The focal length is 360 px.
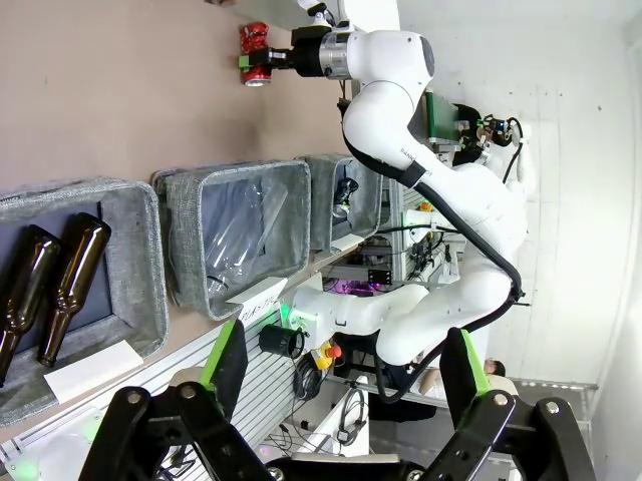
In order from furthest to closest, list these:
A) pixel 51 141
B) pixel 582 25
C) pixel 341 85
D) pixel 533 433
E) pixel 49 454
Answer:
1. pixel 582 25
2. pixel 341 85
3. pixel 49 454
4. pixel 51 141
5. pixel 533 433

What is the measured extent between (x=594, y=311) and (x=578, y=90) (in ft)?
6.853

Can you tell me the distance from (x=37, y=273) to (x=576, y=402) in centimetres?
440.8

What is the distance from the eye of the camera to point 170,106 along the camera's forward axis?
0.515 m

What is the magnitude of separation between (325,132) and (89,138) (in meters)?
0.631

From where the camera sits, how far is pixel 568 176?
271.1cm

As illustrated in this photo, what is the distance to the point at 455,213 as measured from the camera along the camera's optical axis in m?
0.544

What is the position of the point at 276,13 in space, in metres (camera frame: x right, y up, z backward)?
(-0.259, 1.345, -1.799)

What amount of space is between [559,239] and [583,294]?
1.997 feet

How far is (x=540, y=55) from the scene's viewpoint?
253.3 cm

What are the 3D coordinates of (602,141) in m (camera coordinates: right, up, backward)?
(2.509, 0.929, -2.460)

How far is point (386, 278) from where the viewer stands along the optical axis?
6.707 ft

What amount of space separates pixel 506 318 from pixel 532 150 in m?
1.655

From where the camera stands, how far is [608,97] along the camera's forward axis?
2312mm

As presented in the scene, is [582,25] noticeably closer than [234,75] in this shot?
No

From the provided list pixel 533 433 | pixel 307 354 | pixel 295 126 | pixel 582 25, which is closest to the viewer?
pixel 533 433

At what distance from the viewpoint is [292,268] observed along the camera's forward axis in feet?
2.386

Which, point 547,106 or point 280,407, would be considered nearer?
point 280,407

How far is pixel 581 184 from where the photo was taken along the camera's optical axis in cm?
266.3

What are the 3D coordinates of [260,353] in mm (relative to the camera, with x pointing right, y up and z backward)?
(-169, -299, -974)

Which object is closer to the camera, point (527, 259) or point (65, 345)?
point (65, 345)

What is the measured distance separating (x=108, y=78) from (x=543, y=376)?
13.744 feet

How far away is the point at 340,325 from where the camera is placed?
1.027 meters
